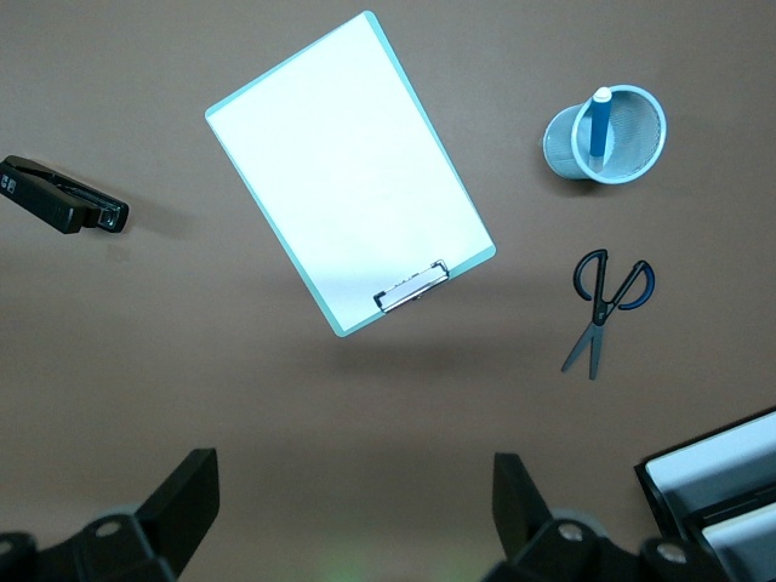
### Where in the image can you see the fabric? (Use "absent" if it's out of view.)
absent

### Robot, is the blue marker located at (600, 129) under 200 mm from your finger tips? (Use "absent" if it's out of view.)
No

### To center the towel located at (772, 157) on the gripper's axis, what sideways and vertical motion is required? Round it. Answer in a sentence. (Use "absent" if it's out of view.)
absent

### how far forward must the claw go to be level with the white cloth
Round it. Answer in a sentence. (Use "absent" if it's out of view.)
absent

